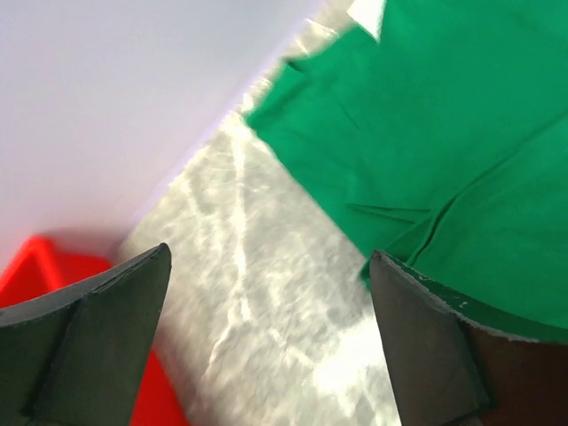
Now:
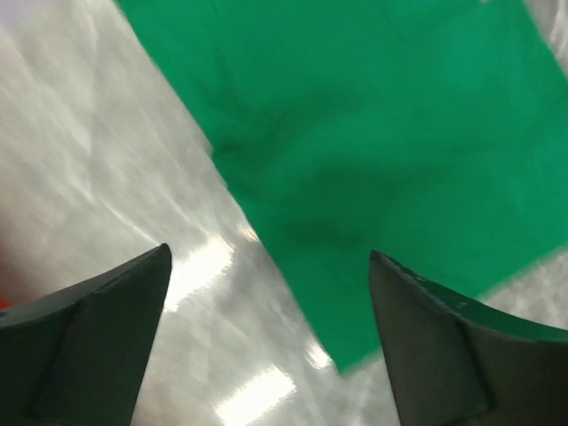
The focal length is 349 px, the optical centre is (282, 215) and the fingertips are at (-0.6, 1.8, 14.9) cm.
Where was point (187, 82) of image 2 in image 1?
[323, 186]
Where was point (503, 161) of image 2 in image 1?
out of view
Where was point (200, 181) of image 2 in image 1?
[351, 292]
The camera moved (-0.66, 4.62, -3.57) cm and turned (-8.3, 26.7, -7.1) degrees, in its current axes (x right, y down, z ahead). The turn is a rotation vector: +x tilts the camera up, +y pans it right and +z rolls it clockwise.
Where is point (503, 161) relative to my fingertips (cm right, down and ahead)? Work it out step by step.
Same point in image 1: out of view, so can't triangulate
Depth ≈ 28.7 cm
Right of the camera ≈ 18.4 cm
Down from the camera ≈ -4.4 cm
Offset = (right, down, depth) − fingertips = (18.4, -4.4, 28.7) − (-0.6, 1.8, 14.9) = (19.0, -6.2, 13.8) cm
Between the fingers? no
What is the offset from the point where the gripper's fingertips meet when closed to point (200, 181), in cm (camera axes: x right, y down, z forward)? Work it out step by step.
Same point in image 1: (351, 292)
Lens distortion: small
Corrected for the turn = (351, 292) rotated by (8.3, -26.7, 7.1) degrees = (178, 238)
Disparity in y = 238 − 181 = 57 px
Pixels from centre = 238 − 215 = 23 px
Depth = (focal length × move down − pixels from centre × move ahead) ÷ disparity = (349 × 4.62 − 23 × (-3.57)) ÷ 57 = (1612.38 − (-82.11)) ÷ 57 = 1694.49 ÷ 57 = 29.7 cm
Right of the camera = (x − centre x) × depth ÷ focal length = (200 − 282) × 29.7 ÷ 349 = -7.0 cm
Down from the camera = (y − centre y) × depth ÷ focal length = (181 − 215) × 29.7 ÷ 349 = -2.9 cm
Offset = (right, down, depth) − fingertips = (-7.0, -2.9, 29.7) − (-0.6, 1.8, 14.9) = (-6.4, -4.7, 14.8) cm
Between the fingers? no
